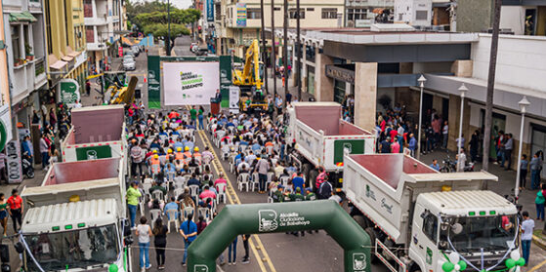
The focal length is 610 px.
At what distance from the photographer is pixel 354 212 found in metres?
17.9

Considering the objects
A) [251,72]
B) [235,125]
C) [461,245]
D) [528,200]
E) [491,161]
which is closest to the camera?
[461,245]

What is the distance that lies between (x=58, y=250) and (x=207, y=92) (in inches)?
1123

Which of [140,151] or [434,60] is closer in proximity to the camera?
[140,151]

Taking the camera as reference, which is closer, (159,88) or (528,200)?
(528,200)

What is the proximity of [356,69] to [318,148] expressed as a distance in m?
12.0

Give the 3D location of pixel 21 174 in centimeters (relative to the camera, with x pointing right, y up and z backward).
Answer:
(-1024, -155, -2495)

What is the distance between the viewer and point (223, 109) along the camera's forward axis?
4319cm

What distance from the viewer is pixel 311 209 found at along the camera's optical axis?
1294 cm

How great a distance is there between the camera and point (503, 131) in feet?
93.0

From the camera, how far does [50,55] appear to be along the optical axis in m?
36.4

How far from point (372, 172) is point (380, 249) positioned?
3.64m

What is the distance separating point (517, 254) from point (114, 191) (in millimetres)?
9226

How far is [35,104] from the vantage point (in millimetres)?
35588

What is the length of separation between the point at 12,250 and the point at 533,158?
19.0 metres

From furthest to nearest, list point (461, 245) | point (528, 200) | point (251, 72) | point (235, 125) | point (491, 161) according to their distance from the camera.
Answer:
point (251, 72), point (235, 125), point (491, 161), point (528, 200), point (461, 245)

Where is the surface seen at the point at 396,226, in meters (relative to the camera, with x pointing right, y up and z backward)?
(2.97, -2.19, -14.61)

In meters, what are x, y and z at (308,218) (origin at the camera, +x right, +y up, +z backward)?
(0.75, -1.76, -12.87)

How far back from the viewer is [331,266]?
650 inches

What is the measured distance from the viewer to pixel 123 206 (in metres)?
15.7

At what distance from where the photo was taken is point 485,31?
106ft

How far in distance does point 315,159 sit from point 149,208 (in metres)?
6.79

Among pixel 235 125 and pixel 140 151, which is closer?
pixel 140 151
